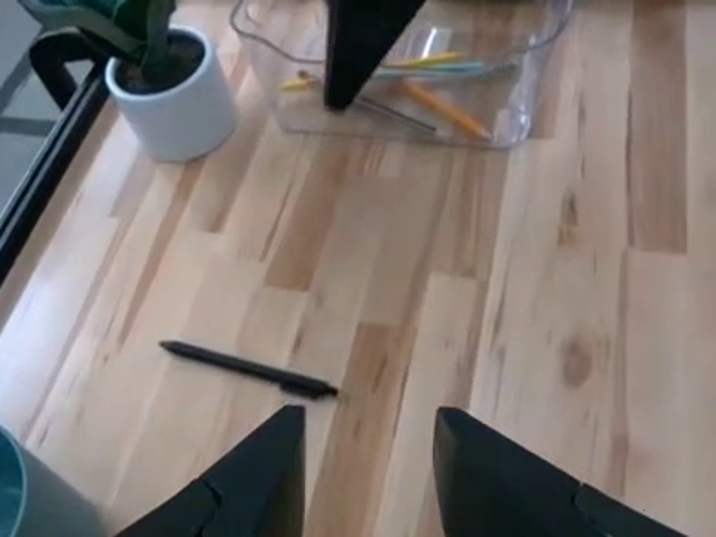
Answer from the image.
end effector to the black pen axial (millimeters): 284
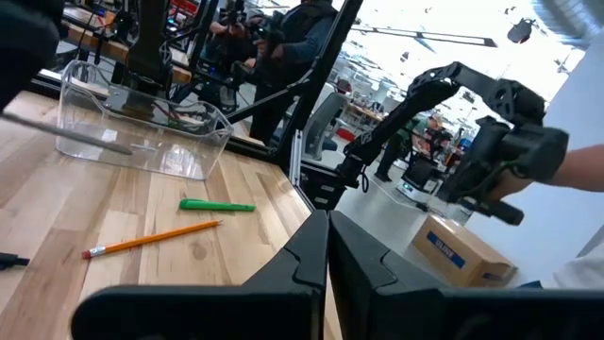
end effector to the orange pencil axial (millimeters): 171
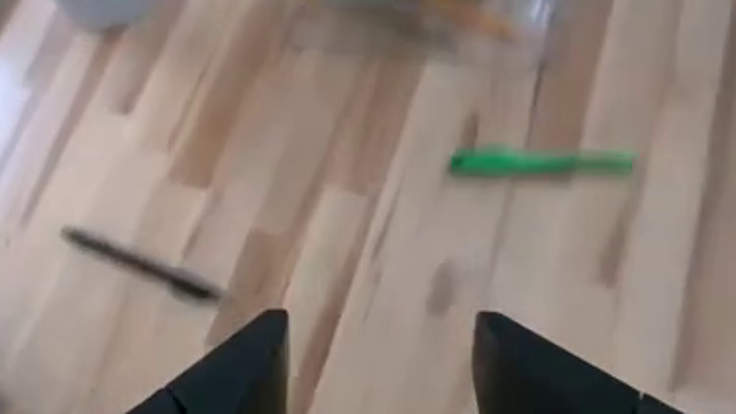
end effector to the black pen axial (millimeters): 334
